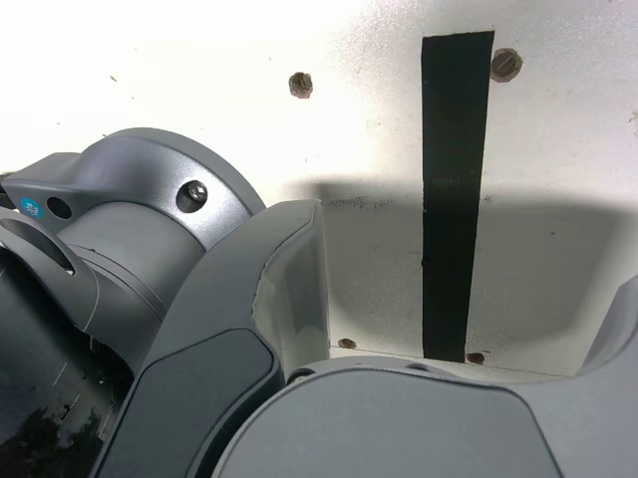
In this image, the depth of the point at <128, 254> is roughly 13.7 centimetres.
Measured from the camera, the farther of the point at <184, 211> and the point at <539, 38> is the point at <184, 211>.
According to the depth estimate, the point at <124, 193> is 15.6 centimetres from the camera.
